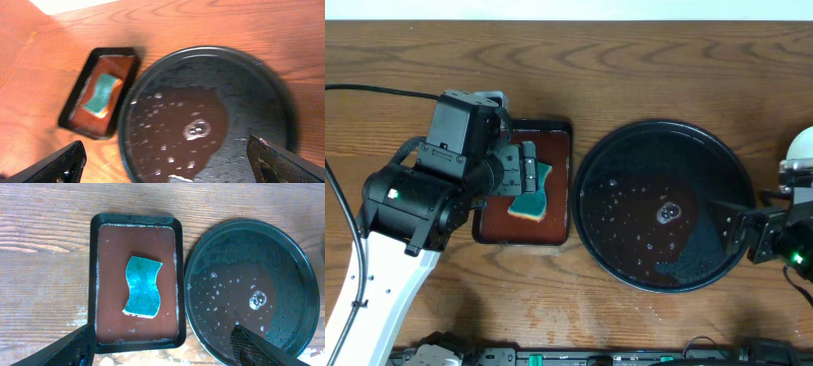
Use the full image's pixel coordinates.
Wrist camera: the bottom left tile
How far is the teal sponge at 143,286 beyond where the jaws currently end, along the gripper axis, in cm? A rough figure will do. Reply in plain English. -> Counting only the direction the gripper points, the teal sponge at 143,286 is ahead of the jaw tips by 22 cm.
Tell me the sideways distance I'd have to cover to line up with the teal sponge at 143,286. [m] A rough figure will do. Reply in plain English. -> Seen from the wrist camera, the teal sponge at 143,286 is offset from the fingertips by 0.04 m left.
